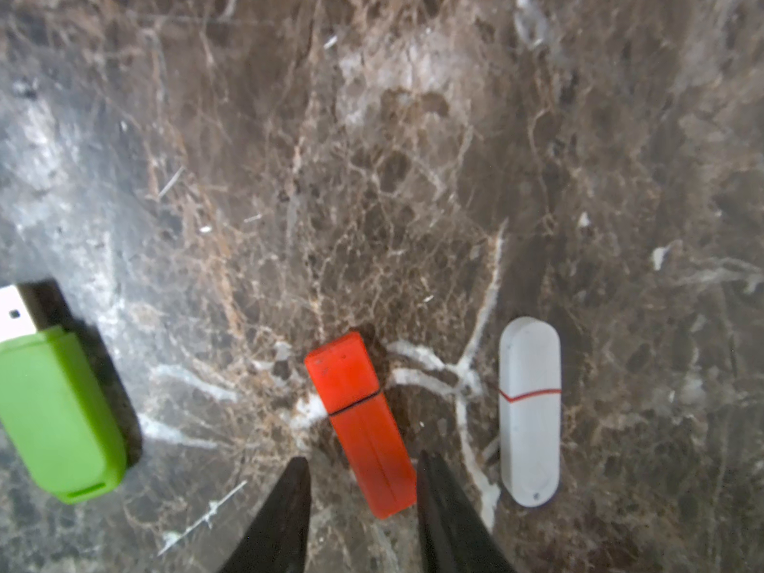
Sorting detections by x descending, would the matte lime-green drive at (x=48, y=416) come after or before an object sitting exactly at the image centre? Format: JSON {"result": "after"}
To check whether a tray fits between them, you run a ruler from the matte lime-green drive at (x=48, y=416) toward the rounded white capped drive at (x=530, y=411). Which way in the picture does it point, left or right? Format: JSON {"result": "right"}
